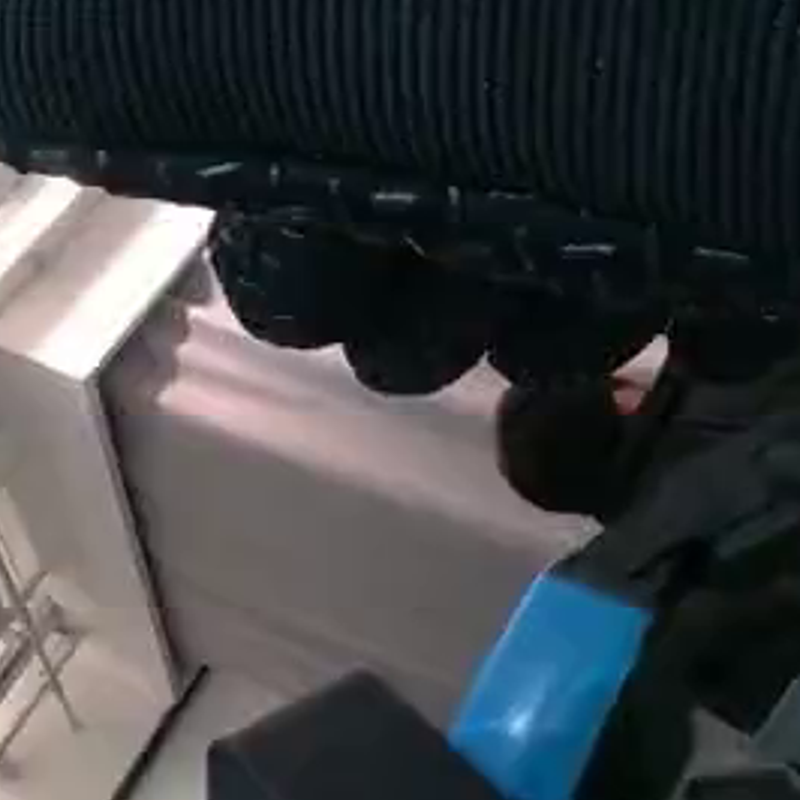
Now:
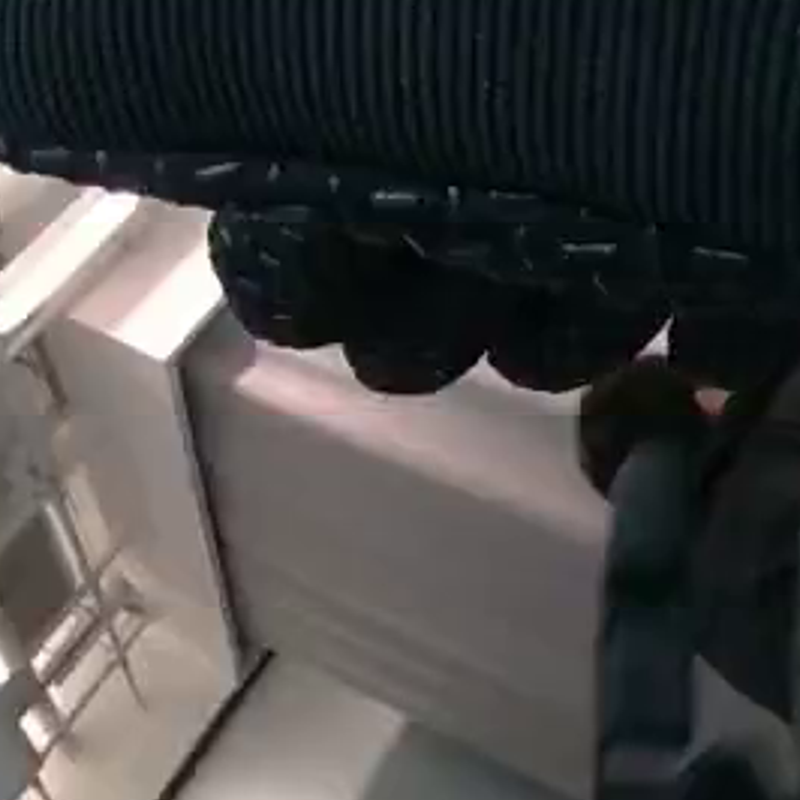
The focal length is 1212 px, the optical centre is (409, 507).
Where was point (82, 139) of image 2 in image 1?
on the gripper
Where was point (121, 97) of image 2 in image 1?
on the gripper
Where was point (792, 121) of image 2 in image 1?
on the gripper
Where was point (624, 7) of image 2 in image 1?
on the gripper
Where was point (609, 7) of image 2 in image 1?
on the gripper
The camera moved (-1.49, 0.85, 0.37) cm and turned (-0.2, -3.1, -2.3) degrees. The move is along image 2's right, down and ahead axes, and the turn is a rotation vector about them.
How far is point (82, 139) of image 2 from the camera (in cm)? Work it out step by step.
In image 1: it moves with the camera, so can't triangulate
Depth by eye ≈ 7.6 cm
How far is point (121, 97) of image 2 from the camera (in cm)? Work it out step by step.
In image 1: it moves with the camera, so can't triangulate
Depth by eye ≈ 7.3 cm
